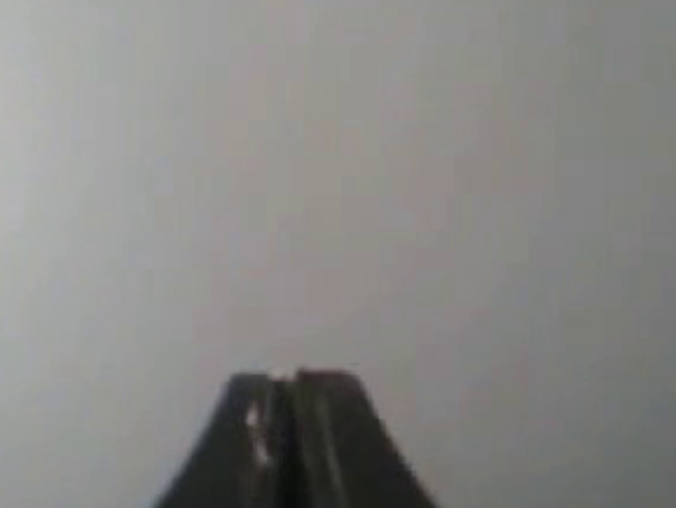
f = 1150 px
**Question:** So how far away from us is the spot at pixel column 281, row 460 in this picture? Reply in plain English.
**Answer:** In camera coordinates, the spot at pixel column 281, row 460 has a depth of 3.9in.

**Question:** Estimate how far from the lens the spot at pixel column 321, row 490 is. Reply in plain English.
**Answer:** The spot at pixel column 321, row 490 is at a depth of 3.7in.

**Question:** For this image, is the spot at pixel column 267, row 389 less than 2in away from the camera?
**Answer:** No.

